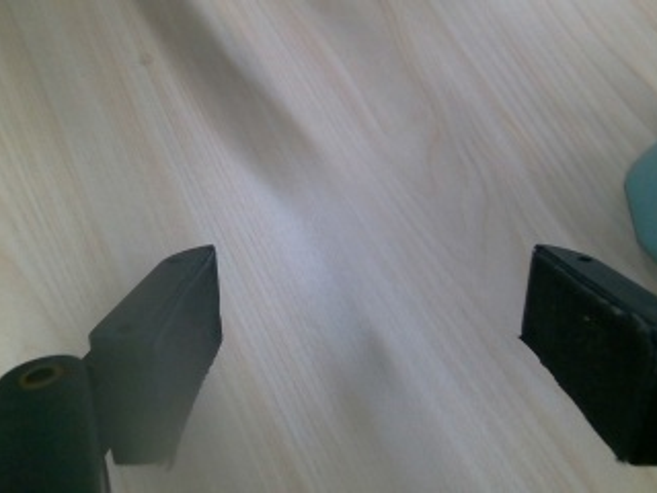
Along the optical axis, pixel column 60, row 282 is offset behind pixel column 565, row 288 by 0.08 m.
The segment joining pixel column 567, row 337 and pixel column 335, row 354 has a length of 0.09 m.
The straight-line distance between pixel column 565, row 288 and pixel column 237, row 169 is 0.14 m.
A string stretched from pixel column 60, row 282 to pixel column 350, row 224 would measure 0.11 m.
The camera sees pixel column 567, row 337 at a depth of 0.09 m.
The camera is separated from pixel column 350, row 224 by 0.18 m.
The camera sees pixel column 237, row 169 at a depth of 0.19 m.
